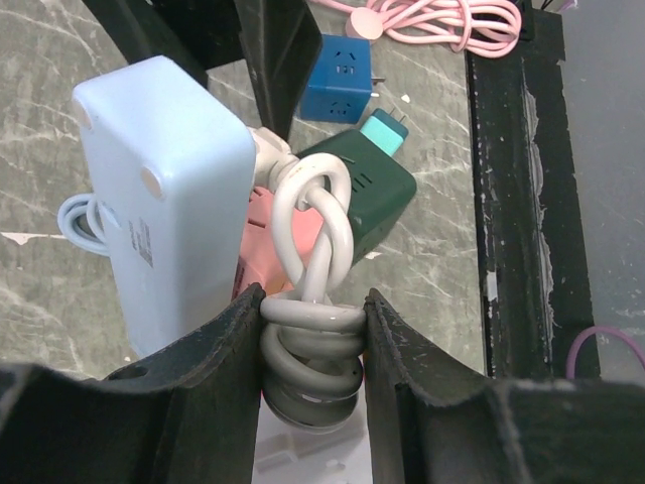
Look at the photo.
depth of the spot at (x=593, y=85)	20.2 inches
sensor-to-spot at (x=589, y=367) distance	16.8 inches
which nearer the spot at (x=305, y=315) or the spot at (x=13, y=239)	The spot at (x=305, y=315)
